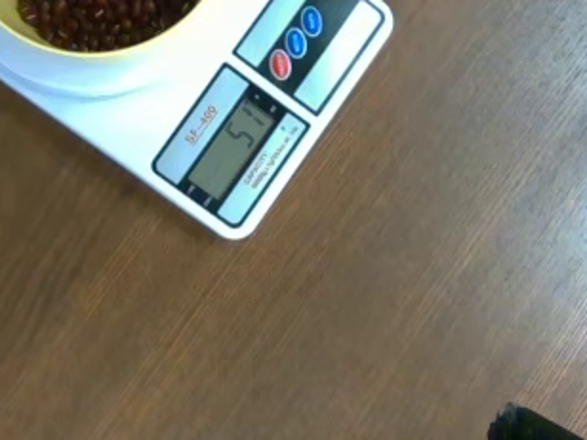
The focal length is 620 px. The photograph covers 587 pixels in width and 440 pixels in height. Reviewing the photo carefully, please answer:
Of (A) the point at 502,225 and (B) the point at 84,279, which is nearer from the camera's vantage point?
(B) the point at 84,279

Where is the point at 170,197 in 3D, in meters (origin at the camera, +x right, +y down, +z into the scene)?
(-0.063, -0.012, 0.310)

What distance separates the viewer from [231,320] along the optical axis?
32.8 cm

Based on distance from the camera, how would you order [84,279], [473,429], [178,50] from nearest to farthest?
[178,50]
[84,279]
[473,429]

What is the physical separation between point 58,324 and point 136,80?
0.134 meters

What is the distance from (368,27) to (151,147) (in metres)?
0.132

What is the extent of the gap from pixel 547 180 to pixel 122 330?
246 mm

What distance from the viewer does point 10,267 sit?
1.026 ft

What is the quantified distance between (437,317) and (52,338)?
0.205 meters

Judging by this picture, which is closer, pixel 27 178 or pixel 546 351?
pixel 27 178

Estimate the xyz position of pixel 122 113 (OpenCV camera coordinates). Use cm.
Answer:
(-8.7, -5.4, 30.5)

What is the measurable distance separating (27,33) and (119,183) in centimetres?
9.0

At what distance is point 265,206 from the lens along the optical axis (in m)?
0.321

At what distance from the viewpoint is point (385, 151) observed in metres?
0.349

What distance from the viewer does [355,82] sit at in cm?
35.0

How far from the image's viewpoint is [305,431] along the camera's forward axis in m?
0.328

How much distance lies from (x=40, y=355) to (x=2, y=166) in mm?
103

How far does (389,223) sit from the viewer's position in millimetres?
345

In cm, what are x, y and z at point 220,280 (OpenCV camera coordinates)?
(-4.0, 3.2, 32.9)

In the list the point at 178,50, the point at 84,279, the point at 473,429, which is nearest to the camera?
the point at 178,50

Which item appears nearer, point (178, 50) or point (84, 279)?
point (178, 50)

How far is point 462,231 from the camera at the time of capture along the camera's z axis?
13.82 inches

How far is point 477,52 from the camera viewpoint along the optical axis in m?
0.362
